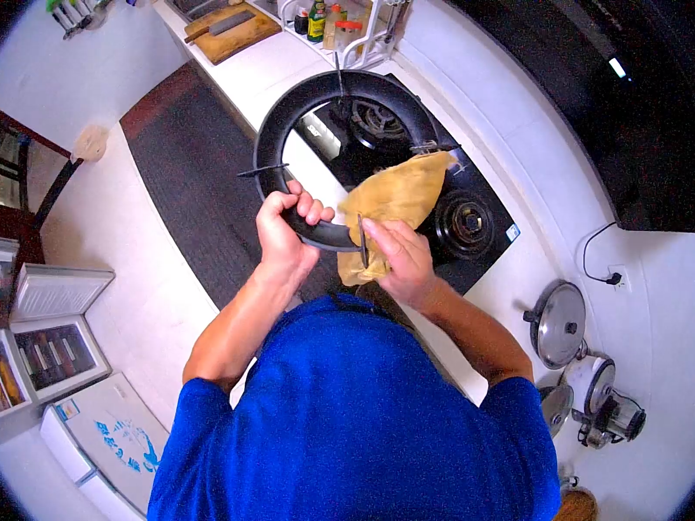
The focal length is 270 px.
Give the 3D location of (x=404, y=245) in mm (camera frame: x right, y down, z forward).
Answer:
(65, -17, 300)

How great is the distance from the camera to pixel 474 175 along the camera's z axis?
30.69 inches

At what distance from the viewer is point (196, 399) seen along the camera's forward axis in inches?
11.11

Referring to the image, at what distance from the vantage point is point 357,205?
1.299 feet

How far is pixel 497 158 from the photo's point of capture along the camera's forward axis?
0.778 metres

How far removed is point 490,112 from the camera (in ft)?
2.238

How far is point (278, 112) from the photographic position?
11.49 inches

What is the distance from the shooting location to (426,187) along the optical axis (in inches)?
12.78

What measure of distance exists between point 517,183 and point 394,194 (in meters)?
0.701

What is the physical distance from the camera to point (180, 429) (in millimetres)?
238

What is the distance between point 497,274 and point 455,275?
192mm

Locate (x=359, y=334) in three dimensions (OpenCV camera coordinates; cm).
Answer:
(1.8, 10.7, 37.7)

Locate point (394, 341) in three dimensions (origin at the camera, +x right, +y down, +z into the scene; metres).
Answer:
(0.070, 0.119, 0.378)

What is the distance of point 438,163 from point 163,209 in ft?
5.692

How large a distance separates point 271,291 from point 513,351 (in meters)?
0.374

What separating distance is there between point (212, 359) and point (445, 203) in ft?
2.433

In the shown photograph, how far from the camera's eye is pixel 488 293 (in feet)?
2.652
